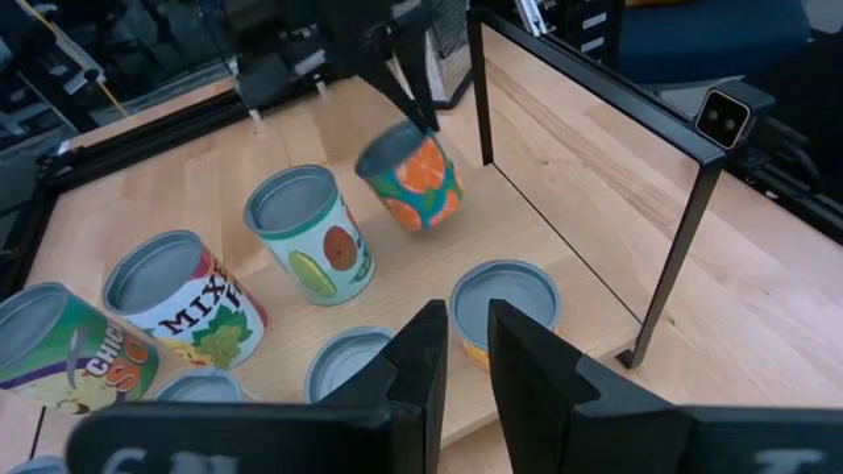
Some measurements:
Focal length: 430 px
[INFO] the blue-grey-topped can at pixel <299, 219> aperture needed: 2.3 in
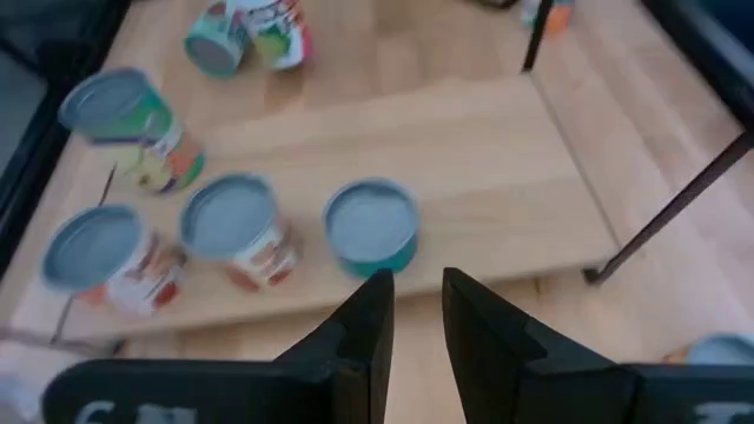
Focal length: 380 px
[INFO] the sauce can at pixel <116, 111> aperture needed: 2.1 in
